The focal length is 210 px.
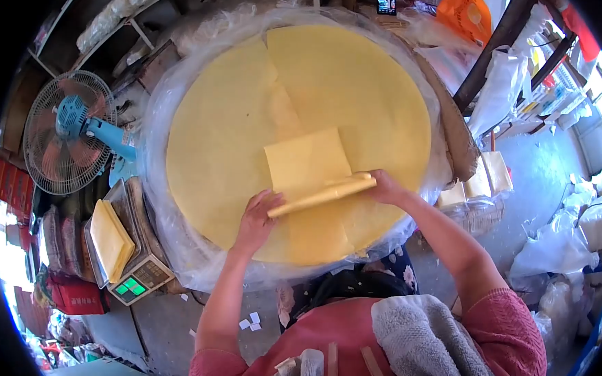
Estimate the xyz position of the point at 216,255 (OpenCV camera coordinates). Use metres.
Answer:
(-0.207, 0.162, 0.467)

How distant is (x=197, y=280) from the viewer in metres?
0.428

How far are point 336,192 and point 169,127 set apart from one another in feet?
2.072

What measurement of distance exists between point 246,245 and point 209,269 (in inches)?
5.72

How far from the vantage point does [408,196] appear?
371 mm

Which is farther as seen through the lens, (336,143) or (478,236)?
(478,236)

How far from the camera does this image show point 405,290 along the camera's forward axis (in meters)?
0.384

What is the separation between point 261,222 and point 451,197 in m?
0.759

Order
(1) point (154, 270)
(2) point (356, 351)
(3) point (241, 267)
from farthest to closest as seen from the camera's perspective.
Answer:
(1) point (154, 270)
(3) point (241, 267)
(2) point (356, 351)

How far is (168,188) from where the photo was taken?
0.536 metres

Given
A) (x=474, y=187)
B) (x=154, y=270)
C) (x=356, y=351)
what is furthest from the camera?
(x=474, y=187)

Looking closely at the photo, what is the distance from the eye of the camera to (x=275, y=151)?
53.7 centimetres

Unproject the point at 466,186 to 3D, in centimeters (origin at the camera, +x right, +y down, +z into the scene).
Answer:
(73.0, -1.5, 73.3)

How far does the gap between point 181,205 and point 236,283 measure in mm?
294

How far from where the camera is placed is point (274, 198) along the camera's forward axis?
0.467 meters

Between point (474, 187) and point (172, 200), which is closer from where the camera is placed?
point (172, 200)

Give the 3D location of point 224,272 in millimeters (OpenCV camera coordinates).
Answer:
(-151, 162, 373)

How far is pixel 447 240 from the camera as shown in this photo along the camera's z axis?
0.301m

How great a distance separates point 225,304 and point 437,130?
25.21 inches

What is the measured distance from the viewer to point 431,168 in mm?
455

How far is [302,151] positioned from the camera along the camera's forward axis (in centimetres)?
52.6

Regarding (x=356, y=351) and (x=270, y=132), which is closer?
(x=356, y=351)

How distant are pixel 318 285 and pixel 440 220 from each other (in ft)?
1.072
